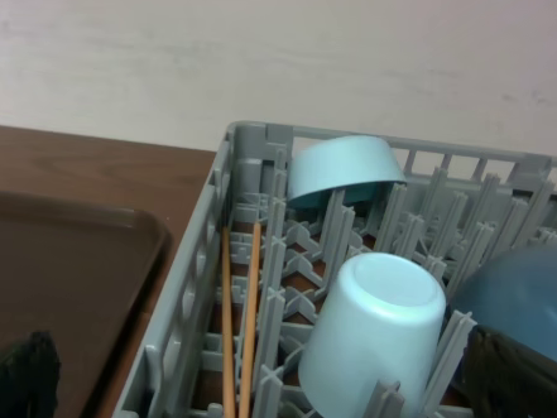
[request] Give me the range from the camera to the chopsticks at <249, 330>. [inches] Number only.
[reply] 11.7
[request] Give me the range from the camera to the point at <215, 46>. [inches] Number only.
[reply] 21.7
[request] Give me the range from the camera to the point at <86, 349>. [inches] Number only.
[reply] 11.1
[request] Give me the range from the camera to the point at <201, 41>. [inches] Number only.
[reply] 21.6
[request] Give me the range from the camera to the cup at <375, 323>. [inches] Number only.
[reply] 8.1
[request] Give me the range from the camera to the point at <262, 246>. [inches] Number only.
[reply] 15.3
